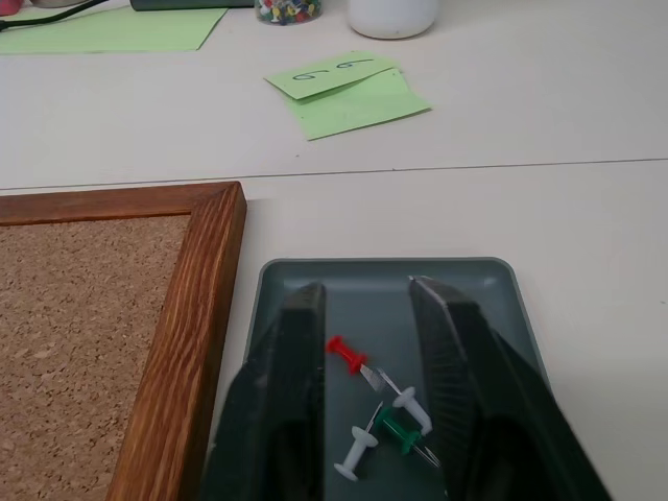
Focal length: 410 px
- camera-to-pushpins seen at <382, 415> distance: 126 millimetres
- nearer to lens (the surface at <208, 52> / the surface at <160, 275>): The surface at <160, 275>
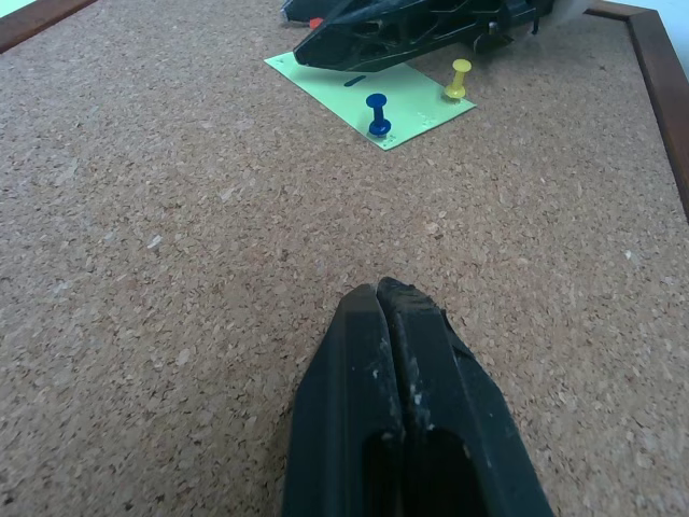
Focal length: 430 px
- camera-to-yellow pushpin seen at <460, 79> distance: 161 millimetres
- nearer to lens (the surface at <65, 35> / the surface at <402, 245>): The surface at <402, 245>
